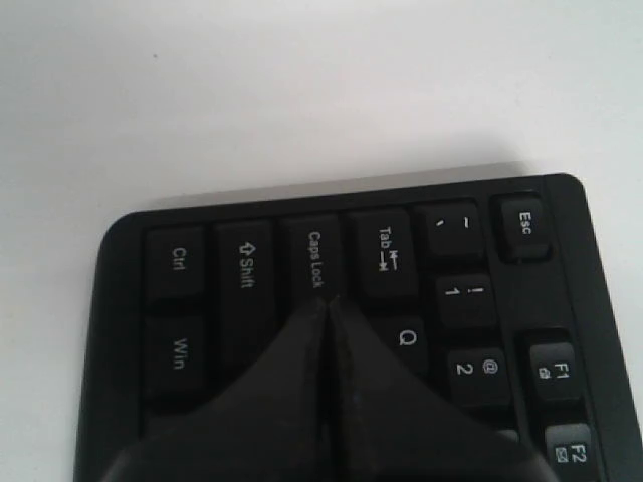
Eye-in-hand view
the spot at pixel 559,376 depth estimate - 124 mm.
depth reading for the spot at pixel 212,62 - 172 mm.
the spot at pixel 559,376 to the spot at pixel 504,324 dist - 17 mm.
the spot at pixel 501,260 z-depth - 134 mm.
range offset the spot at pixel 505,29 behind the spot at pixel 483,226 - 36 mm.
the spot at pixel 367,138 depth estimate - 164 mm.
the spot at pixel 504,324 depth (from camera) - 130 mm.
